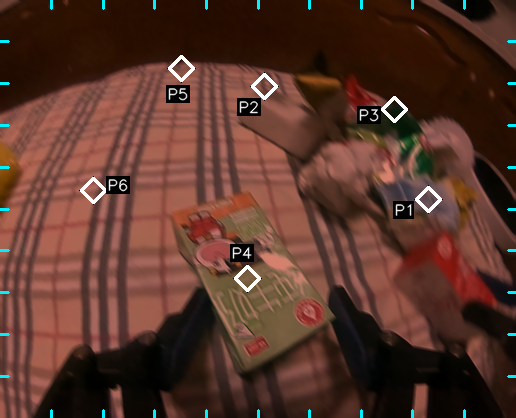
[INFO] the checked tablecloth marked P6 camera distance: 15.4 cm
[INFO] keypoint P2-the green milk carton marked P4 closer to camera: the green milk carton marked P4
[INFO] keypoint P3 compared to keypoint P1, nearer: keypoint P1
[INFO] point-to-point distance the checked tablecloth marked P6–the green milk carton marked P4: 13.7 cm
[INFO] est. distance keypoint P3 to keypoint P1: 8.9 cm
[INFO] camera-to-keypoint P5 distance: 42.3 cm
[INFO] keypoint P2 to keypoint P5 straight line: 25.4 cm
